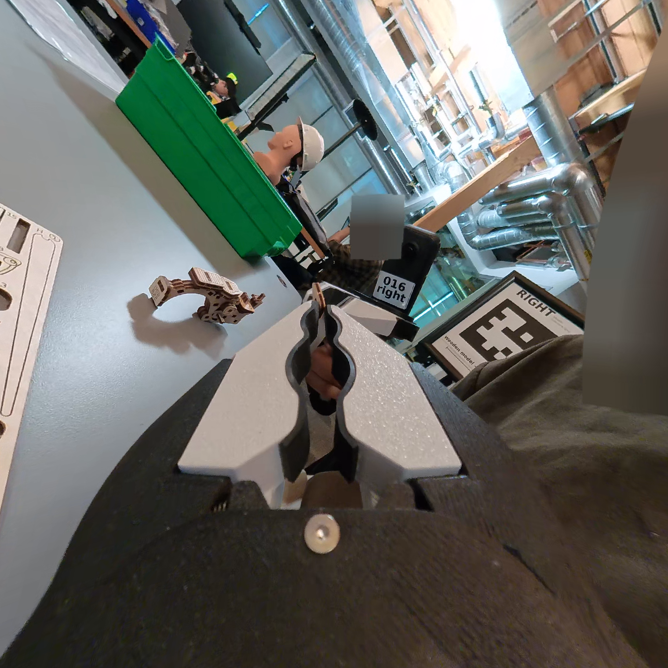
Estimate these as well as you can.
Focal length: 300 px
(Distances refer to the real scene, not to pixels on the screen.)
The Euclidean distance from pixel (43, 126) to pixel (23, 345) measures 22 cm.
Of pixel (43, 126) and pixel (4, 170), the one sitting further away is pixel (43, 126).
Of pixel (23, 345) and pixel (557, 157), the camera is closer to pixel (23, 345).
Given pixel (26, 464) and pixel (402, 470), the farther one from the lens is pixel (26, 464).
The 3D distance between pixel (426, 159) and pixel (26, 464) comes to 514 cm.
